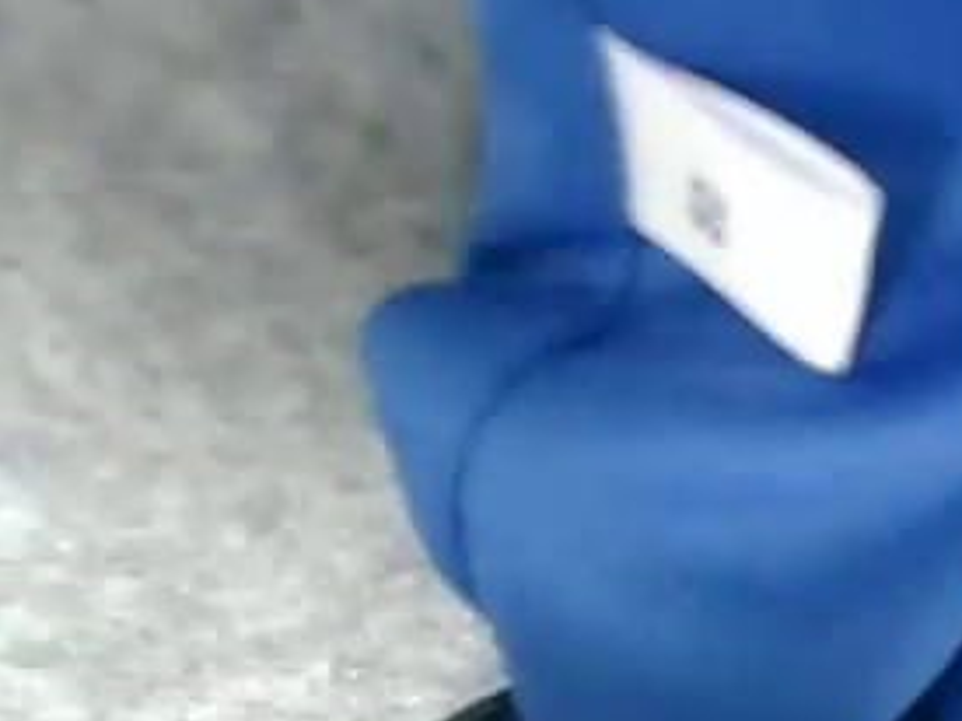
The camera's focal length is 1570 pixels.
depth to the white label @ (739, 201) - 9cm
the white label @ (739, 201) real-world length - 2cm
